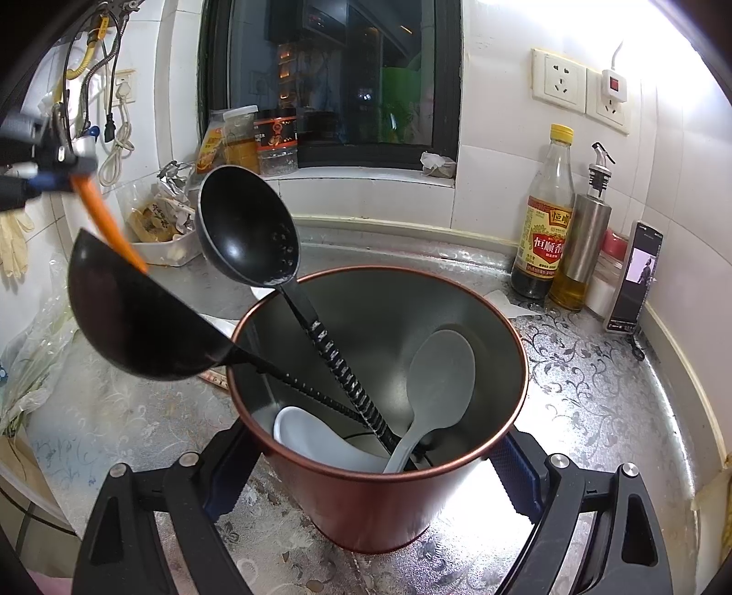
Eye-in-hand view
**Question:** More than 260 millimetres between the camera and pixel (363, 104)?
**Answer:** yes

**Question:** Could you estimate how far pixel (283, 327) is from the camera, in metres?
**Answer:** Looks like 0.121 metres.

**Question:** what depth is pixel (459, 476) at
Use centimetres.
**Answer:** 7.0 centimetres from the camera.

